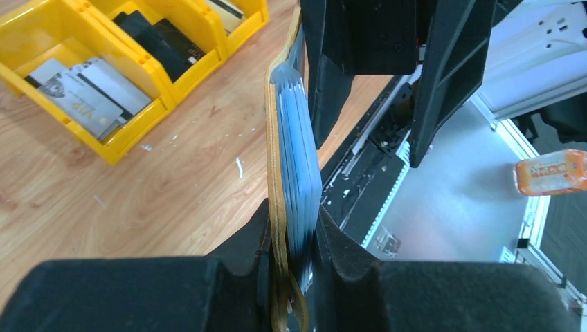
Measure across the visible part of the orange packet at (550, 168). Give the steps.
Physical span: about 10.4 cm
Edge pixels: (549, 153), (554, 194)
Span in the image = sqrt((554 - 549)^2 + (194 - 153)^2) = 41 px
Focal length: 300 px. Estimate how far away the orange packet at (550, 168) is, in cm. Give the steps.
Depth = focal length * physical span / span in the image = 300 * 10.4 / 41 = 76.1 cm
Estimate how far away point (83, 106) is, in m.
0.389
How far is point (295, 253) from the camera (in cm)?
10.3
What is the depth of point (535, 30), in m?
0.419
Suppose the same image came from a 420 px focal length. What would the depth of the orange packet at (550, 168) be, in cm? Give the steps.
Depth = focal length * physical span / span in the image = 420 * 10.4 / 41 = 106.5 cm
